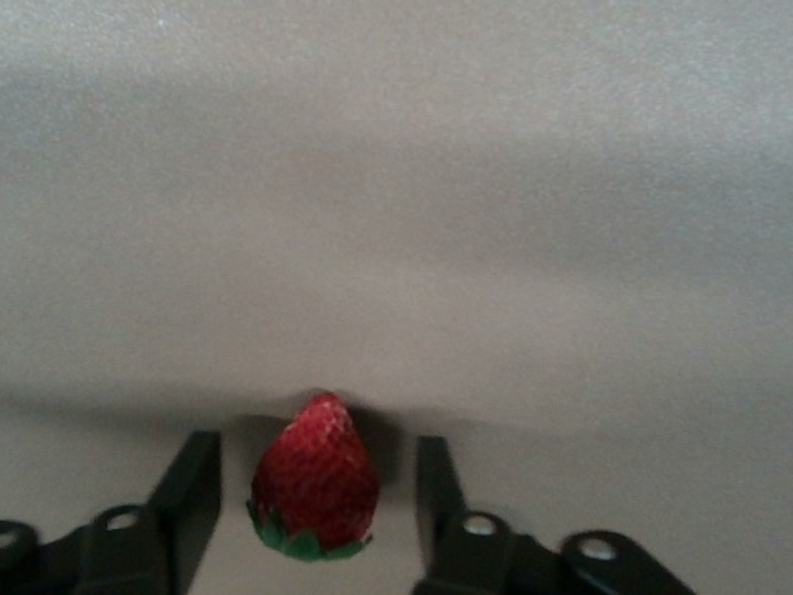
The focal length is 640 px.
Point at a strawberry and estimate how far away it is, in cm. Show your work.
Position in the image: (316, 486)
Endpoints: (283, 432), (343, 556)
Apparent size = √((343 − 283)² + (556 − 432)²) = 138 px
Actual size ≈ 3.0 cm
Distance = focal length × actual size ÷ apparent size = 640 × 3.0 ÷ 138 = 13.9 cm
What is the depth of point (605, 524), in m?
0.165
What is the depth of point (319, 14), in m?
0.139
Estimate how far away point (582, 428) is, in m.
0.160
